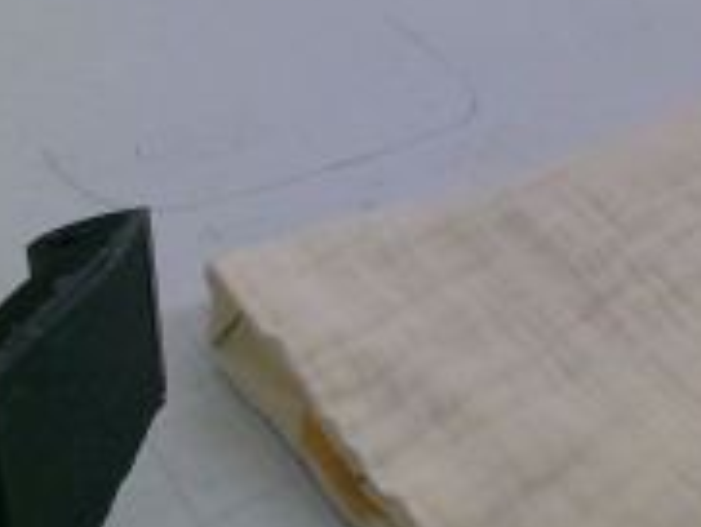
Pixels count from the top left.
Work out how far the cloth at (664, 335) is from the camera's viewpoint. Measure in inches.
Answer: 8.4
Assess if point (389, 199) is at a larger distance from the camera than point (304, 292). (Y/N)
Answer: Y
Work out whether point (265, 339) or point (1, 195) is the more distant one.
Answer: point (1, 195)
Could you figure out which of point (207, 211) and point (365, 466) is farther away?
Answer: point (207, 211)
What depth does the camera see point (362, 432) at, in inches?
Answer: 6.4
Could you work out the distance between point (207, 211) and the cloth at (664, 335), in inches?
Answer: 4.8
If I drew a straight line from point (389, 199) to point (362, 432), how long would it be, in inches?
Answer: 3.7
